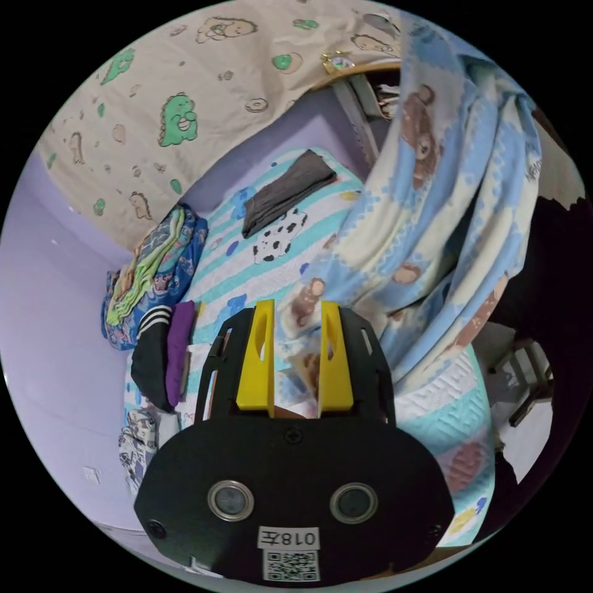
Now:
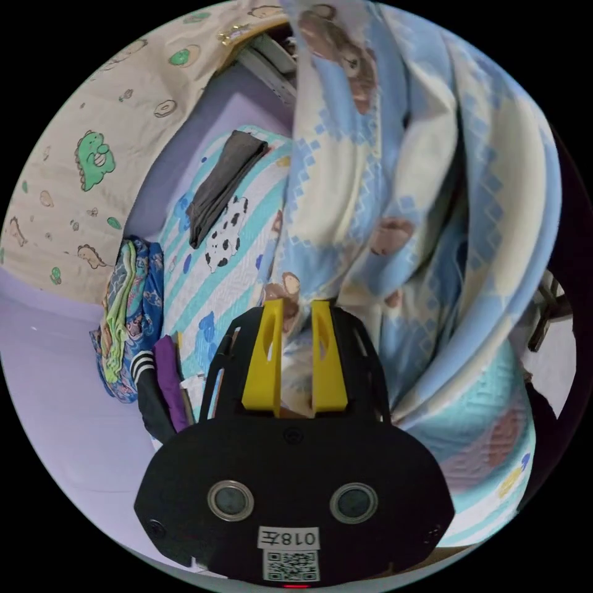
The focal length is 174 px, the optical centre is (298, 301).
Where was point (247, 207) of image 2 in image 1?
[305, 221]
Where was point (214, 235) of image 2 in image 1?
[267, 234]
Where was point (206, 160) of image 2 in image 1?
[276, 165]
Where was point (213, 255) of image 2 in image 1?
[261, 249]
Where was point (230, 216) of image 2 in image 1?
[286, 223]
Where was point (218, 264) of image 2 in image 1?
[264, 258]
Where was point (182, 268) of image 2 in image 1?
[225, 250]
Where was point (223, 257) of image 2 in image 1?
[270, 254]
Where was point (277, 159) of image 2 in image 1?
[341, 191]
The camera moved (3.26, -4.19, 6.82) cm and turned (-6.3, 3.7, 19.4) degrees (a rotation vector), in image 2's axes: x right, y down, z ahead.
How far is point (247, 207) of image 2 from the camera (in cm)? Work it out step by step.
Match in image 1: (305, 221)
Lens distortion: too large to triangulate
Estimated depth ≈ 42.3 cm
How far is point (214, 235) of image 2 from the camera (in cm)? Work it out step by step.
Match in image 1: (267, 234)
Lens distortion: too large to triangulate
Estimated depth ≈ 51.7 cm
